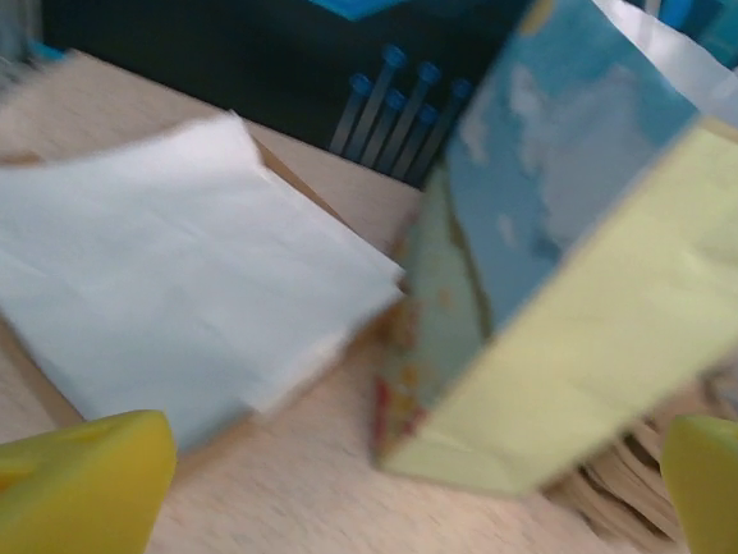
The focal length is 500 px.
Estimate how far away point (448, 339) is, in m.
0.27
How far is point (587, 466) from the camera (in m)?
0.30
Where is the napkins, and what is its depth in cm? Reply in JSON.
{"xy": [168, 280], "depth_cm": 29.6}
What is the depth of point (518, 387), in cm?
25.2
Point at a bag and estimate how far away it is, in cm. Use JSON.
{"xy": [603, 280], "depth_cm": 20.3}
